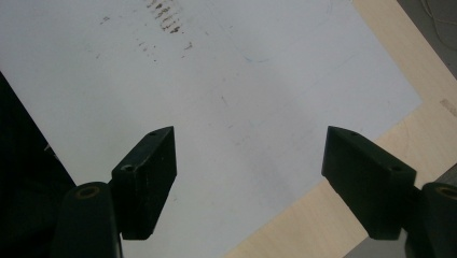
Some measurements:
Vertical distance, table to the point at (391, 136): 0 centimetres
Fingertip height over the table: 24 centimetres
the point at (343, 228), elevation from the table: 0 centimetres
